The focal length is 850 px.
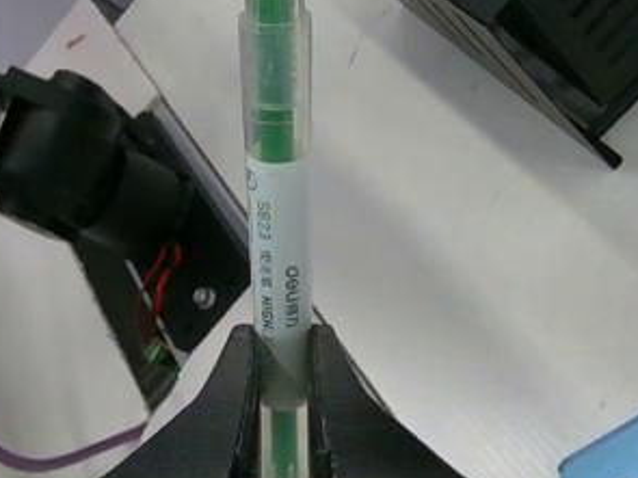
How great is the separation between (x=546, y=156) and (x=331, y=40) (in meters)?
0.18

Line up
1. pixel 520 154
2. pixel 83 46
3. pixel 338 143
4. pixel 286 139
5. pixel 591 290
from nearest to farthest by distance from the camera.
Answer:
pixel 286 139 → pixel 591 290 → pixel 520 154 → pixel 338 143 → pixel 83 46

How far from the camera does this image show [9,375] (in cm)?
62.7

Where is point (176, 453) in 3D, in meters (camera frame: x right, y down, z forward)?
(-0.015, 0.022, 0.089)

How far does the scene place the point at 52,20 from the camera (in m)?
0.76

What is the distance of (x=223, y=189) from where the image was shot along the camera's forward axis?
55.5 centimetres

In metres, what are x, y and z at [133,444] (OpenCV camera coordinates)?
(-0.114, 0.125, 0.520)

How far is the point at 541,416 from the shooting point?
374 mm

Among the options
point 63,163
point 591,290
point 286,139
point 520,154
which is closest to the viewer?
point 286,139

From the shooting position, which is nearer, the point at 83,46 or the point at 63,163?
the point at 63,163

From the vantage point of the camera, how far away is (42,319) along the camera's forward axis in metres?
0.63

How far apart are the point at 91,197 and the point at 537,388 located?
10.47 inches

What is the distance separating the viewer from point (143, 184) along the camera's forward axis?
0.52 meters

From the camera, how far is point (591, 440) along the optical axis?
0.36 meters

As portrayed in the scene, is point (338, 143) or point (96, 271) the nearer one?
point (338, 143)

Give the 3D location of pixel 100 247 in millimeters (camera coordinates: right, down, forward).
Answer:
(-158, 6, 610)

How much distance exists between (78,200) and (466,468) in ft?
0.83

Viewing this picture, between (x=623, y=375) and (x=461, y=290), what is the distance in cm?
9.0

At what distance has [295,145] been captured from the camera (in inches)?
4.82

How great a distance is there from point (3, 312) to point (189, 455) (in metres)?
0.62

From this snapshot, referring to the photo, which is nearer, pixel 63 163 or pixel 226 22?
pixel 63 163

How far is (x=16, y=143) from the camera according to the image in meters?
0.46

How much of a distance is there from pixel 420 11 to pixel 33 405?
1.231 feet
